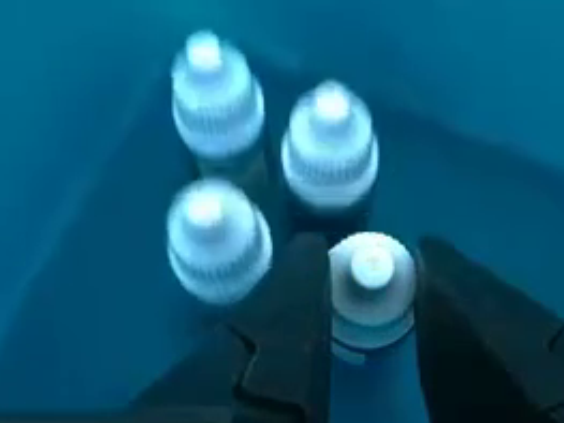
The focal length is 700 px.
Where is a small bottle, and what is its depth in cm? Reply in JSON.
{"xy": [331, 157], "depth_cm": 11.6}
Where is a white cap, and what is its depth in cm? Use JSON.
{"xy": [217, 224], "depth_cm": 11.0}
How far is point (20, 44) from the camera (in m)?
0.132
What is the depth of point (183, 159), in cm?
16.5
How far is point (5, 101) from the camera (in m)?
0.132
